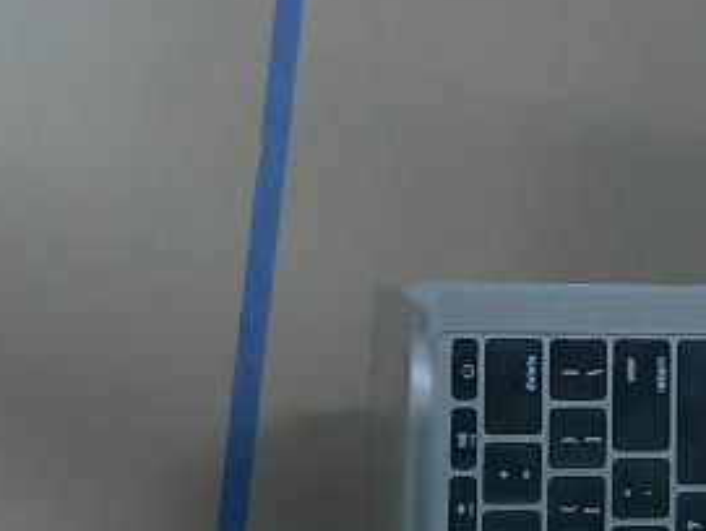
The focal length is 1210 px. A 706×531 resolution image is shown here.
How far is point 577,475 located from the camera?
0.305 metres

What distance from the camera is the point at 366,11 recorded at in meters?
0.431

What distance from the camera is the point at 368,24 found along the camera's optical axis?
430 mm

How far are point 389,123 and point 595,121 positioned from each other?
0.071 m

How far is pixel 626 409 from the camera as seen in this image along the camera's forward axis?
0.307 meters

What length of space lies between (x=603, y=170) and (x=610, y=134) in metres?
0.013

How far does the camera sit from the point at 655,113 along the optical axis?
0.419 metres

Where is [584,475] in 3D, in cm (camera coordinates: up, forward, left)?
(-5.3, 30.5, -5.8)

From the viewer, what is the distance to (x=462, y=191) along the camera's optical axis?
419mm

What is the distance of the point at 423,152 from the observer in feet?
1.386

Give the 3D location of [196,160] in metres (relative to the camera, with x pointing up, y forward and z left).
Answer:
(0.037, 0.428, 0.055)

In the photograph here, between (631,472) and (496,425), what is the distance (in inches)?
1.46

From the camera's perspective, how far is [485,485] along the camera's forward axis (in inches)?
11.85

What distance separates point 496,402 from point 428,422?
18mm

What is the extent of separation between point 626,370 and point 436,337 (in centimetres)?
5.0

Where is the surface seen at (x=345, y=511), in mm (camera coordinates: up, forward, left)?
(-83, 406, 3)

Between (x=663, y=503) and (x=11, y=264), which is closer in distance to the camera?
(x=663, y=503)

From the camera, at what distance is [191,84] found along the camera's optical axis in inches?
17.01

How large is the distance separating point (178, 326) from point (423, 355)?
0.142m

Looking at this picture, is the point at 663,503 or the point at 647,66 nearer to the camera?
the point at 663,503
